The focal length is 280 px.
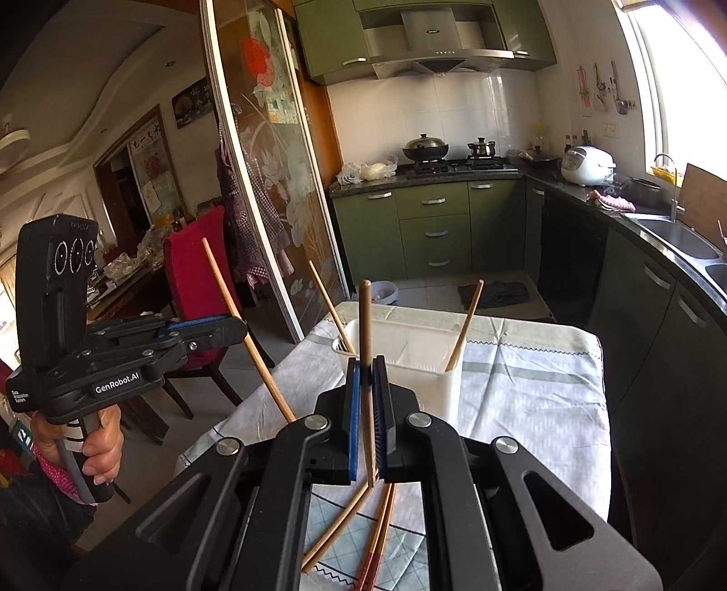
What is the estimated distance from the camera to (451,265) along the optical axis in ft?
6.11

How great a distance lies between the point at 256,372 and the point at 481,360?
144.9 centimetres

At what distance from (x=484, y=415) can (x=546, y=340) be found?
209 mm

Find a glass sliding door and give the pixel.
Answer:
(263, 182)

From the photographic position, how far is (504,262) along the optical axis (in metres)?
1.77

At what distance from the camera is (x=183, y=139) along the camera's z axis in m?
2.04

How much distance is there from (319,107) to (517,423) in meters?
2.13

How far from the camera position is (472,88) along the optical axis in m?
1.56

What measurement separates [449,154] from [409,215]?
0.69 metres

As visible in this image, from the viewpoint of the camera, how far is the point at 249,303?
2304 millimetres

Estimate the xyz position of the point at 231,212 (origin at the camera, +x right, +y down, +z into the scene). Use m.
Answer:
(-0.596, -0.402, 1.148)

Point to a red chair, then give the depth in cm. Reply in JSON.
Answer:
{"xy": [191, 273], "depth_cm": 92.9}

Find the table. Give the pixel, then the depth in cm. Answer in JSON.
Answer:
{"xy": [535, 409], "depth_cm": 33.0}

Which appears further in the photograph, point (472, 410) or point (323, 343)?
point (323, 343)

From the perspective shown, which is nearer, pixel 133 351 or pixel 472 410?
pixel 133 351

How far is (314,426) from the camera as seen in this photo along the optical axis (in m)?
0.08

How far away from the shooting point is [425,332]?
0.31 meters

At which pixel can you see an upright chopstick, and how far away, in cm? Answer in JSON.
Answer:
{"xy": [364, 318], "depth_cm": 13.6}

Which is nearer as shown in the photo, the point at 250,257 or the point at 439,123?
the point at 250,257

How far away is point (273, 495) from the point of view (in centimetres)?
5.1

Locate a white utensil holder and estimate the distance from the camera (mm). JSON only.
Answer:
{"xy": [431, 387], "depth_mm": 267}

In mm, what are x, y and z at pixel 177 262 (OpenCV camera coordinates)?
(-648, -134, 833)
